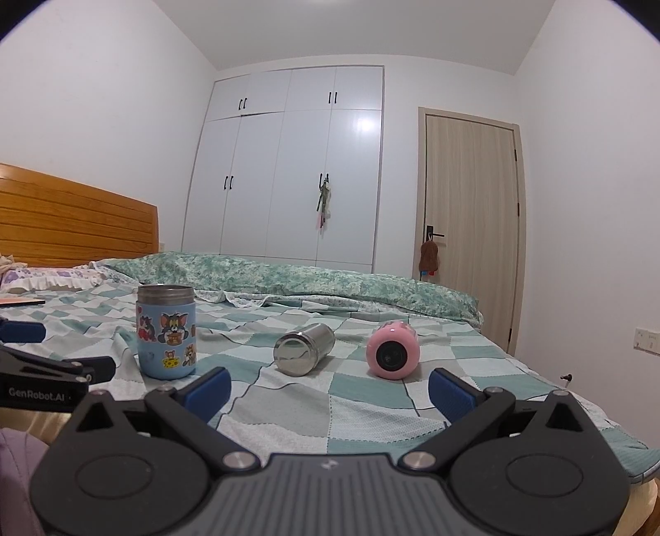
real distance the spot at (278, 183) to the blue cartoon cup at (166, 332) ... 2.32 m
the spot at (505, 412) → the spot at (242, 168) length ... 2.79 m
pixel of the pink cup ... (393, 349)
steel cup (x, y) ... (304, 349)
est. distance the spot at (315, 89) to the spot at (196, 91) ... 1.17 m
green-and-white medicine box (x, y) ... no green-and-white medicine box visible
